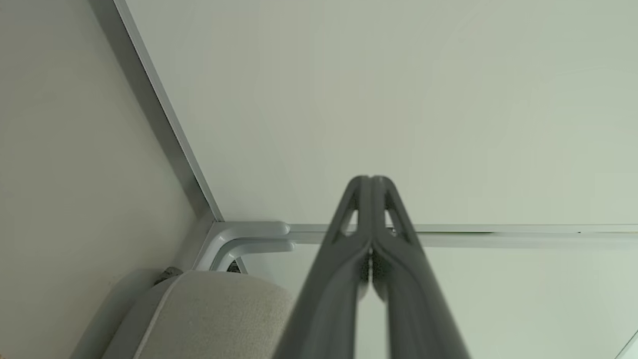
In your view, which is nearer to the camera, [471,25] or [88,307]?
[471,25]

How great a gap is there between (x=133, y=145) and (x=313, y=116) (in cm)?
35.4

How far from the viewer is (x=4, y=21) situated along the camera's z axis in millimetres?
510

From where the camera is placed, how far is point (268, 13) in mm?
576

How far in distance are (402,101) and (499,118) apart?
0.171m

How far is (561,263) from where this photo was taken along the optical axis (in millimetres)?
811

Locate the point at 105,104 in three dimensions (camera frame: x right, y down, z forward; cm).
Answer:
(-36.9, -13.1, 68.6)

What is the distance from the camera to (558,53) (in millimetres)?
527

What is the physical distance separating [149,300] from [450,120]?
2.021 ft

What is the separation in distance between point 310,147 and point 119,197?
358 mm

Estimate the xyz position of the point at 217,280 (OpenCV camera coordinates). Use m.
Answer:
(-0.180, 0.184, 0.707)

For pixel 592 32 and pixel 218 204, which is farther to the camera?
pixel 218 204

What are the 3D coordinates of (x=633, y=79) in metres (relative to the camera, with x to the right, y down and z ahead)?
(0.495, -0.157, 0.527)

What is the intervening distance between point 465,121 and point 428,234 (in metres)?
0.299

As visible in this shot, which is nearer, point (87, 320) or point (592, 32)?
point (592, 32)

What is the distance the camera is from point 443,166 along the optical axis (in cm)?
71.0

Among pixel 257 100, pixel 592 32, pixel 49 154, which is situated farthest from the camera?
pixel 257 100

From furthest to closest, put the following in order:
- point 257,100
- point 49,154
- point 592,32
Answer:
point 257,100
point 49,154
point 592,32

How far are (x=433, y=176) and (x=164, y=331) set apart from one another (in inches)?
21.32

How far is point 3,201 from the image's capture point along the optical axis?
517mm

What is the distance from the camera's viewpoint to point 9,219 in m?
0.525

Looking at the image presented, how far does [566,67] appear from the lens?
0.539 meters

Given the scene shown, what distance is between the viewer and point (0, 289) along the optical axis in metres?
0.513
